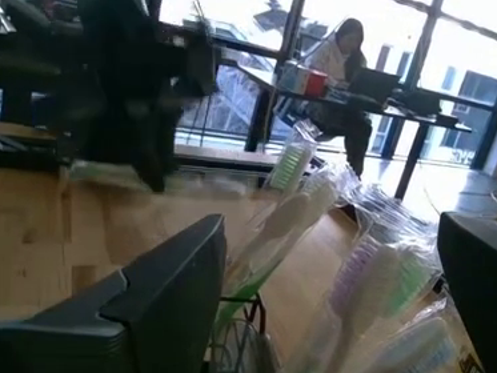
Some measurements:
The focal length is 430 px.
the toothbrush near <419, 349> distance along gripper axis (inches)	1.3
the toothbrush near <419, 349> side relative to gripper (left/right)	right
